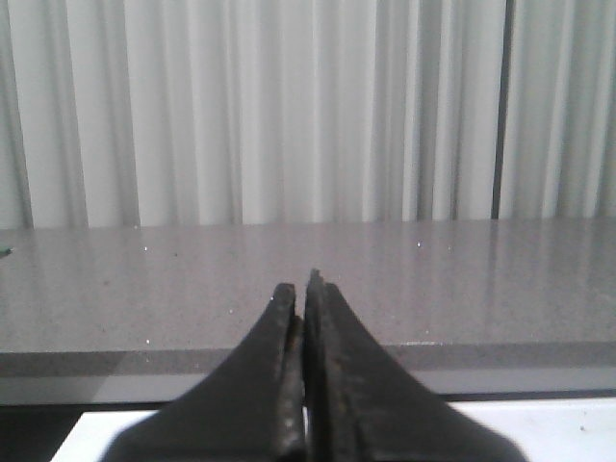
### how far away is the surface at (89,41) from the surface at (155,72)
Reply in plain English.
Estimated: 17.3 cm.

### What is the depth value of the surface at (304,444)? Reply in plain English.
The depth is 6.6 cm.

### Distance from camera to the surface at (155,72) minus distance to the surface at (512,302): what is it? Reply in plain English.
Approximately 43.6 cm.

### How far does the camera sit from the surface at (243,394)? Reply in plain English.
Approximately 7.0 cm.

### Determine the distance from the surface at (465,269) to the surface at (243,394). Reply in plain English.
88.8 cm or so.

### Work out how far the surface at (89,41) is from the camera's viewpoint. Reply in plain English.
About 117.5 cm from the camera.

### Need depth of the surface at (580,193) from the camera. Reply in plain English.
It's roughly 127.6 cm from the lens.

